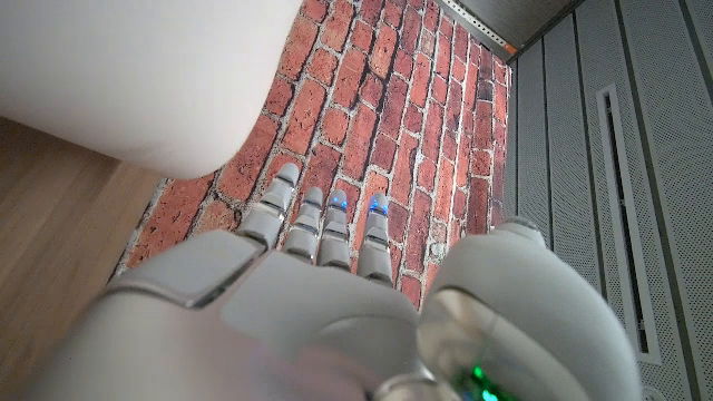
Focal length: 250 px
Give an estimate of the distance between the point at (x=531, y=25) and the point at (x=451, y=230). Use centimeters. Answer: 202.2
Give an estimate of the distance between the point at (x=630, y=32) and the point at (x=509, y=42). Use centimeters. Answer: 78.2
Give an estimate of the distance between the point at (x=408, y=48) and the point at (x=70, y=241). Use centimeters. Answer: 81.9
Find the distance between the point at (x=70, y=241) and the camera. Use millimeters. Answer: 268
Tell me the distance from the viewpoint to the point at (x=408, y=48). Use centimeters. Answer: 74.9
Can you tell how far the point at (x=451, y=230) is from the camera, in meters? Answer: 0.667
